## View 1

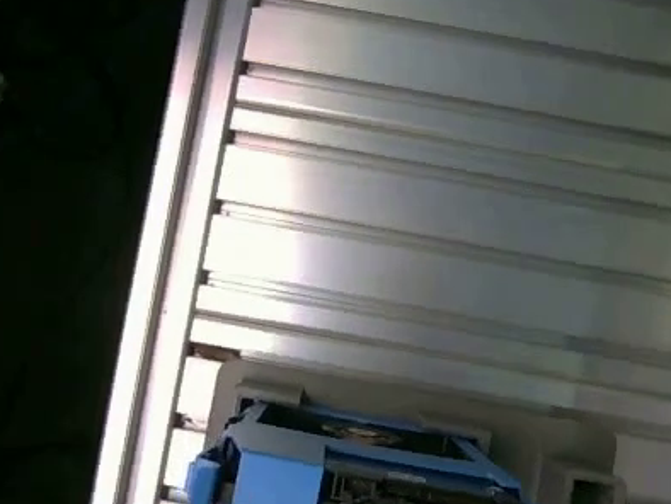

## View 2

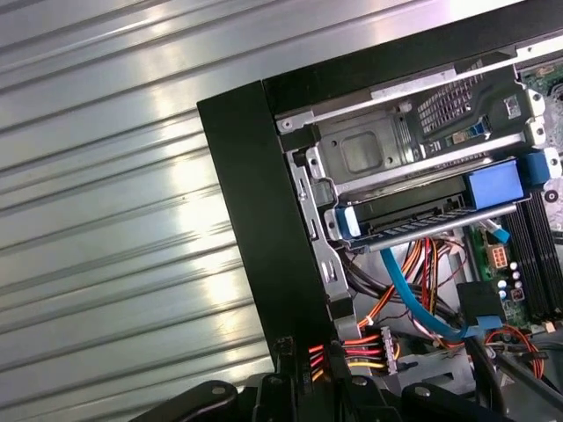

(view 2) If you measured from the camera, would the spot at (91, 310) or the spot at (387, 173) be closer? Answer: The spot at (387, 173).
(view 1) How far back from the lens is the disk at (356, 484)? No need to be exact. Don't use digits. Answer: Twenty-one centimetres.
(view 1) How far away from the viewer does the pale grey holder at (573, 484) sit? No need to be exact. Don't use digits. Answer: Thirty-two centimetres.
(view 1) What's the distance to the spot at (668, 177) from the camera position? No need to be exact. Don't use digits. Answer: Thirty-eight centimetres.
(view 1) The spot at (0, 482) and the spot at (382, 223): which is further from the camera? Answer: The spot at (0, 482).
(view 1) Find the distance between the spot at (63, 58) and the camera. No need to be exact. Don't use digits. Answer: One hundred twenty-three centimetres.
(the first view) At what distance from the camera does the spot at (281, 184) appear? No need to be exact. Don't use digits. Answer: Thirty-eight centimetres.
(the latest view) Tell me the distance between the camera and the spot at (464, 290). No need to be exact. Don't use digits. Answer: Fourteen centimetres.
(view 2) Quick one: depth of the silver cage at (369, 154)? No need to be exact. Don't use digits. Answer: Thirty-five centimetres.
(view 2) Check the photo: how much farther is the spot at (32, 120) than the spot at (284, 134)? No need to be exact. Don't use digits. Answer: Eighteen centimetres.
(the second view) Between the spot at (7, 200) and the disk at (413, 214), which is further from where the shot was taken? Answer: The spot at (7, 200).
